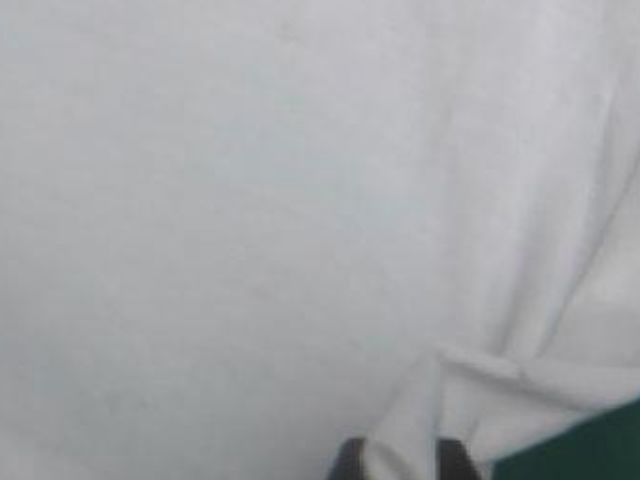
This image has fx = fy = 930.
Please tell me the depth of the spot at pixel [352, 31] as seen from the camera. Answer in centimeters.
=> Roughly 21 cm
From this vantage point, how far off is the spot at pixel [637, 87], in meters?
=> Roughly 0.20 m
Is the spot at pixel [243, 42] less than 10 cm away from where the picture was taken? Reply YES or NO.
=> NO
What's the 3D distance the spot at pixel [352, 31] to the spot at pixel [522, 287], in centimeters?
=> Roughly 7 cm
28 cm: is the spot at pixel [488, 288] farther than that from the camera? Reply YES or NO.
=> NO
